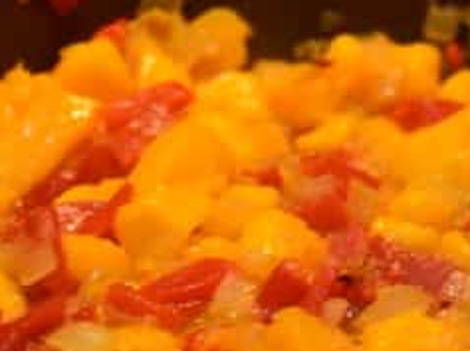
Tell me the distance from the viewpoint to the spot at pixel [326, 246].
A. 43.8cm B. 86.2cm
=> A.
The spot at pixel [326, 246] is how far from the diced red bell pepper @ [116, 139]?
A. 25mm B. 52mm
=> B.
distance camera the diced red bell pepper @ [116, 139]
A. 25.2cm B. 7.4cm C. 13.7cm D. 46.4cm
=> D.
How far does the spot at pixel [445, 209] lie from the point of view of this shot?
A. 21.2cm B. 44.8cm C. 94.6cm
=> B.
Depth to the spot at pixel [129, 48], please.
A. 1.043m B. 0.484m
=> B.
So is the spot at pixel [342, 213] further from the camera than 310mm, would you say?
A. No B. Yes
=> B.
